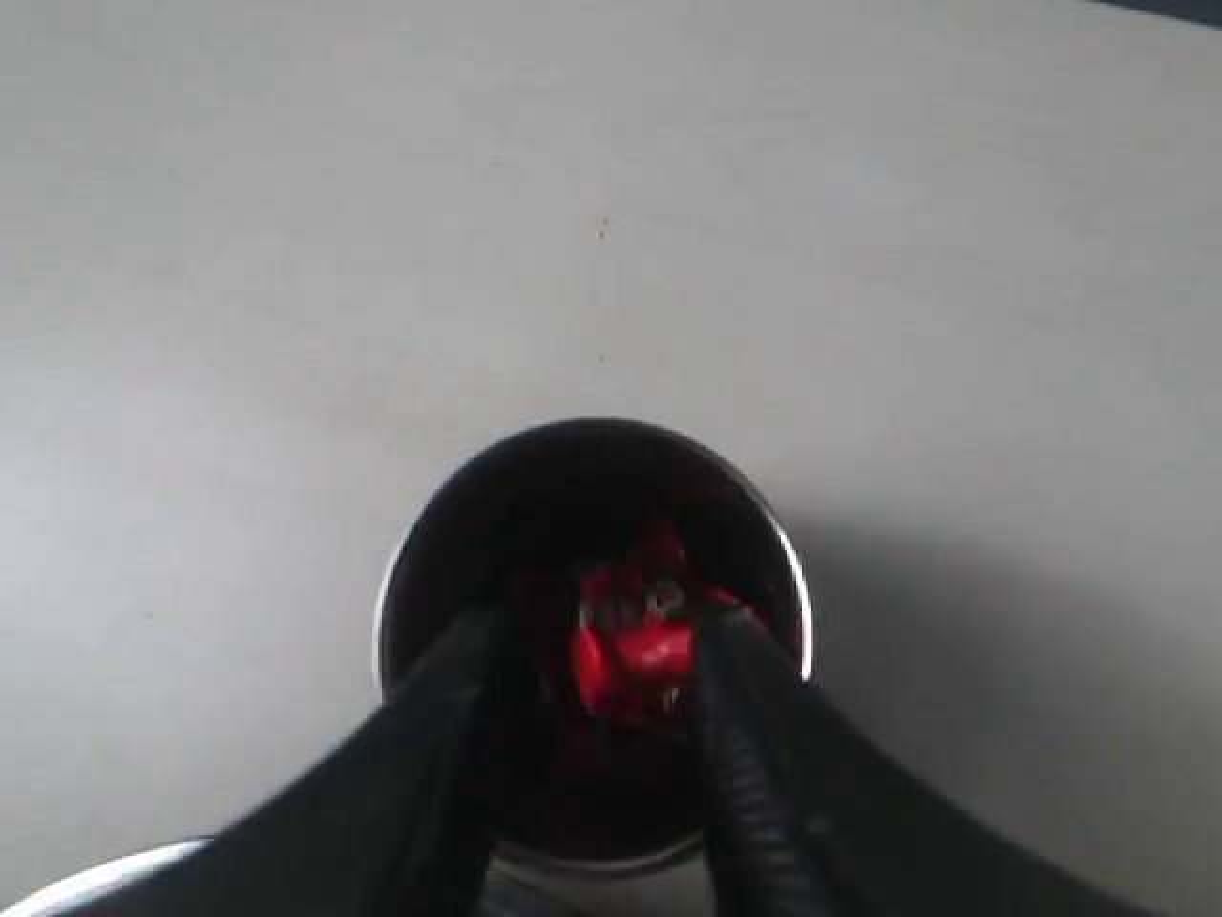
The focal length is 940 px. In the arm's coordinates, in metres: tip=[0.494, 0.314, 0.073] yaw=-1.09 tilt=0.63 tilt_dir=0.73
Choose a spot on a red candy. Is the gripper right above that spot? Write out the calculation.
Red candy: at (640, 652)
Where the gripper would land: (642, 666)
Error right in the image ~ 0.000 m
Error up in the image ~ 0.002 m
Image right, in the arm's axes = (cos(yaw), sin(yaw)) = (cos(-1.09), sin(-1.09)) = (0.462, -0.887)
Image up, in the arm's axes = (-sin(yaw), cos(yaw)) = (0.887, 0.462)
Move = error right * image right + error up * image up = 0.000 * (0.462, -0.887) + 0.002 * (0.887, 0.462) = (0.002, 0.001) m
New position = tip + move = (0.494, 0.314) + (0.002, 0.001) = (0.496, 0.315) m
Distance to move = sqrt(0.002**2 + 0.001**2) = 0.002 m
Lined up (within 0.02 m)? 0.002 < 0.02, so yes
